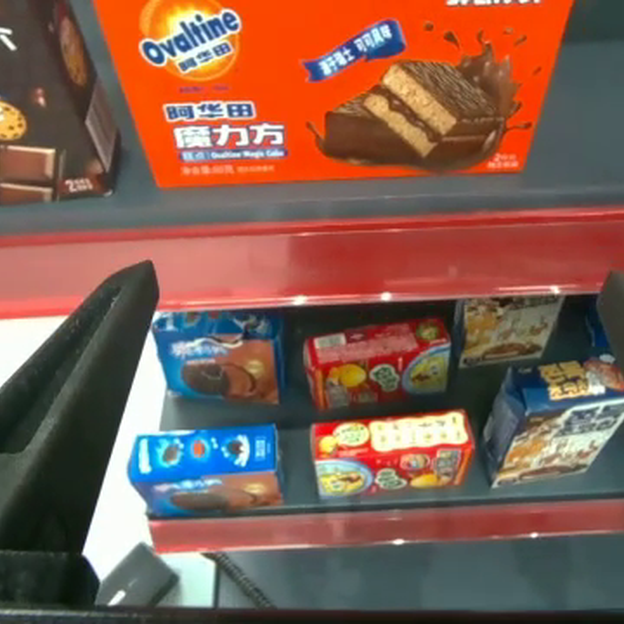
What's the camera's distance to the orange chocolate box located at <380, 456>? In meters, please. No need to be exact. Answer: About 0.49 meters.
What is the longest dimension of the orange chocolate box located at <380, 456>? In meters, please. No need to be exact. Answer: About 0.14 meters.
